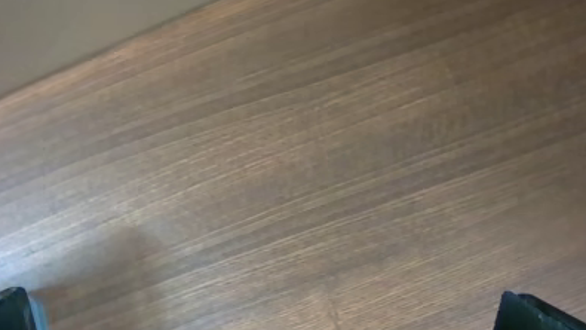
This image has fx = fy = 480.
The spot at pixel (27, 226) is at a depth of 17.1 inches.
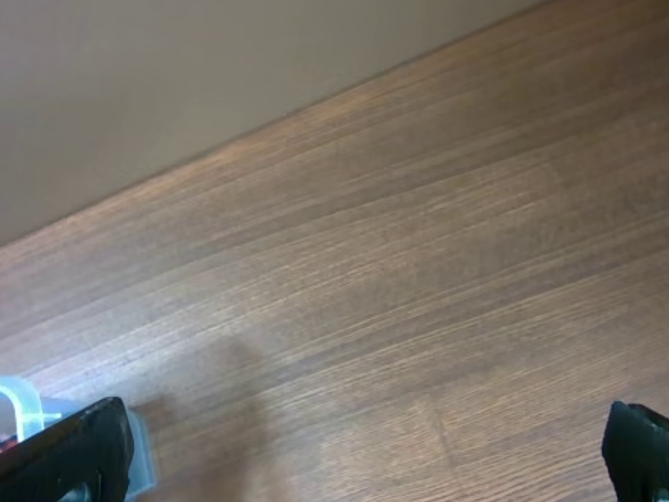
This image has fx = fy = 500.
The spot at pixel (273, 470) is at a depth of 15.4 inches.
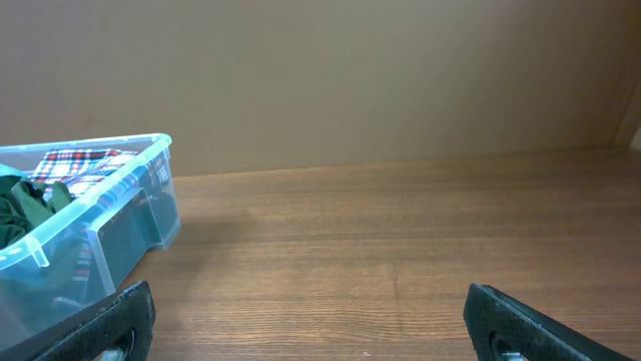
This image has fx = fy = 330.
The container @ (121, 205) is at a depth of 13.7 inches.
